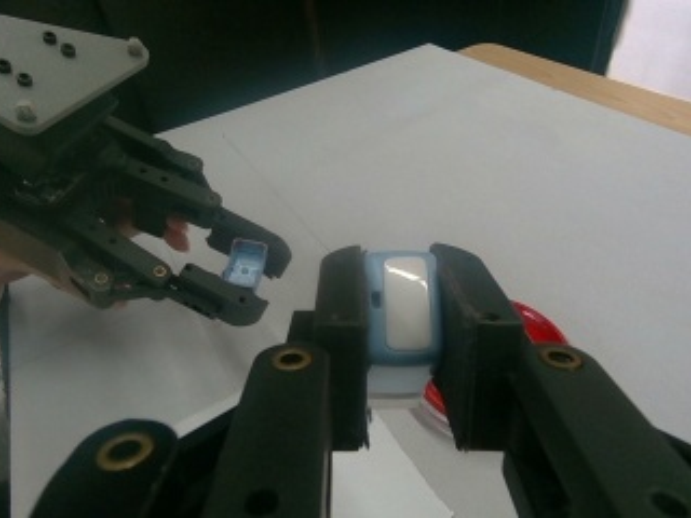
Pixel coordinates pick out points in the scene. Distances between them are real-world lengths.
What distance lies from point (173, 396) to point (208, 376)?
19mm

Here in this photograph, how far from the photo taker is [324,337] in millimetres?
75

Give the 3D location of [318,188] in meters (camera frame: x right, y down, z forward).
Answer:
(-0.021, -0.056, 0.374)

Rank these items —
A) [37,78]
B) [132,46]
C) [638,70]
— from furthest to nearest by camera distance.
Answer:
1. [638,70]
2. [132,46]
3. [37,78]

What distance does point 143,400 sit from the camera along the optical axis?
24.7 cm

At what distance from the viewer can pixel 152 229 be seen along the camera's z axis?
0.25 metres

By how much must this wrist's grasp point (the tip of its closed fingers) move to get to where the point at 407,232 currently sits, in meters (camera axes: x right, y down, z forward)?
(0.031, -0.025, 0.210)

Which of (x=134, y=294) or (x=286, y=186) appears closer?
(x=134, y=294)

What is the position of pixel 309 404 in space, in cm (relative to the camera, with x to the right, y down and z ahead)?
(-0.5, 1.9, 6.1)

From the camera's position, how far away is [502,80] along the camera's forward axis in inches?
18.94

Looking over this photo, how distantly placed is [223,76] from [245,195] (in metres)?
0.87

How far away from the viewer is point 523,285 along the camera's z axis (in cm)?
27.2

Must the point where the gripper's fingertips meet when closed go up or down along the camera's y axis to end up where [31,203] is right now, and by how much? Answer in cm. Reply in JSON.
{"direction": "up", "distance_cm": 2.8}

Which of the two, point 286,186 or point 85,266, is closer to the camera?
point 85,266

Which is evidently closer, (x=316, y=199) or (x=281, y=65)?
(x=316, y=199)

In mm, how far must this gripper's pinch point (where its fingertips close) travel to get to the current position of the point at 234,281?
114

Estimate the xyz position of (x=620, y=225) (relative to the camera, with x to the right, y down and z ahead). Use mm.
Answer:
(179, -22, 300)

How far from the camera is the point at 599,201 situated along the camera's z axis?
319 mm

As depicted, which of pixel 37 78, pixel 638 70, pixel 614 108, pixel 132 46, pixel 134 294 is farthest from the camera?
pixel 638 70

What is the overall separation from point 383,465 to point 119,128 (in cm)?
19.3

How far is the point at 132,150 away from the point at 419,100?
0.32 m

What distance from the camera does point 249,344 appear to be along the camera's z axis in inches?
10.44

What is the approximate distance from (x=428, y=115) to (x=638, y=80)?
1.43m

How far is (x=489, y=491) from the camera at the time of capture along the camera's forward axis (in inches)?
7.52

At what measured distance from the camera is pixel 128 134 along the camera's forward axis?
22.0cm

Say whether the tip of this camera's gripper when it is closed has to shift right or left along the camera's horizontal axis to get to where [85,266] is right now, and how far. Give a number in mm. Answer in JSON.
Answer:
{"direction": "left", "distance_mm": 113}

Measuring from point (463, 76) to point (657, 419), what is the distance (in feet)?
1.31
